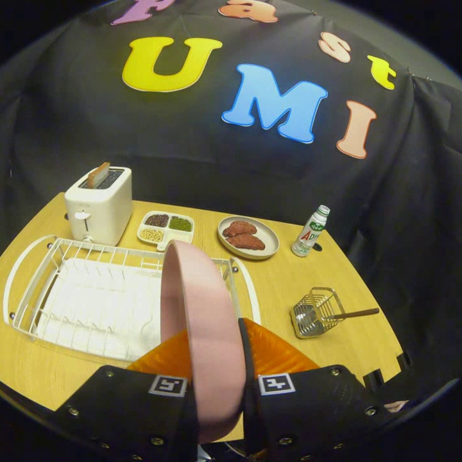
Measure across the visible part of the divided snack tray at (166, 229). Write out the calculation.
True span ≈ 16.2 cm
Opposite edges: (138, 227), (193, 236)
Span in pixels = √((193 - 138)² + (236 - 227)²) = 56 px
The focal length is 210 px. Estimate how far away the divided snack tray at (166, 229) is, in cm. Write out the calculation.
Depth = focal length × true span / span in pixels = 210 × 16.2 / 56 = 60.8 cm
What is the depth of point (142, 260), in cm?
46.6
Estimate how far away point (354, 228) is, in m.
1.001
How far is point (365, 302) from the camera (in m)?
0.519
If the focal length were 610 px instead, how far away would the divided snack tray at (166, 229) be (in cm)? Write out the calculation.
Depth = focal length × true span / span in pixels = 610 × 16.2 / 56 = 176.5 cm
